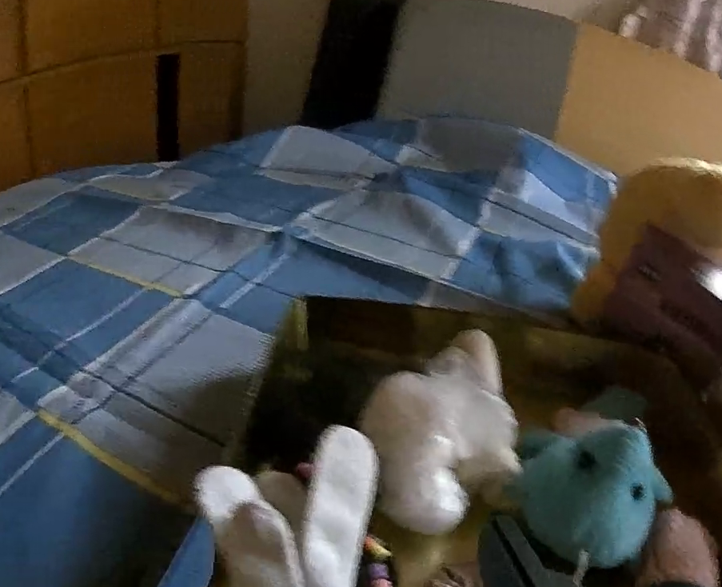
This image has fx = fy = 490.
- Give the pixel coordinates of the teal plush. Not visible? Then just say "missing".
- (589, 505)
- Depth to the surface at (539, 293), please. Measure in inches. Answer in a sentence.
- It's 17.7 inches away.
